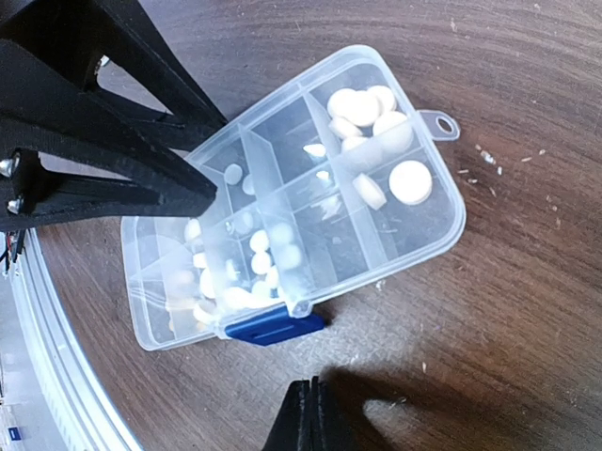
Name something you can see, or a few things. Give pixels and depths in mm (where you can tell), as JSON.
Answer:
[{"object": "pills", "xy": [264, 249]}, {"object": "blue latch", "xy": [273, 328], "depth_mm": 89}]

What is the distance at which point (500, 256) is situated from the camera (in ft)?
0.250

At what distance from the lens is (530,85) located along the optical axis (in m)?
0.076

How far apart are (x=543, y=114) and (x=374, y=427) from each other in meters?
0.109

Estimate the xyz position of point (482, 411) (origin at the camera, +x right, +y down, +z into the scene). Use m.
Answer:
(0.050, 0.053, 0.070)

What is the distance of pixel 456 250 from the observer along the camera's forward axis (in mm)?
83

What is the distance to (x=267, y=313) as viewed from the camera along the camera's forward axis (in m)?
0.085

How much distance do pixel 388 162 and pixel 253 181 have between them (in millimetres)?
42

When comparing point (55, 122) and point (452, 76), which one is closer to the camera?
point (55, 122)

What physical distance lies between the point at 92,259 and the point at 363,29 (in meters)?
0.210

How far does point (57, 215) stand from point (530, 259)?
140mm

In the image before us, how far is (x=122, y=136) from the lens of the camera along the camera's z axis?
0.068 m

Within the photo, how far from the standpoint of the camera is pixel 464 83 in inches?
3.44

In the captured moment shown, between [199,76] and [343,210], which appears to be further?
[199,76]

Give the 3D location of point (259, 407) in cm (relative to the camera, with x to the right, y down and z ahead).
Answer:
(-1.7, 6.8, 10.4)

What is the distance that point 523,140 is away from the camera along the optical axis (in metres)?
0.076

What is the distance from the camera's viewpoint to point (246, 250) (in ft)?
0.359
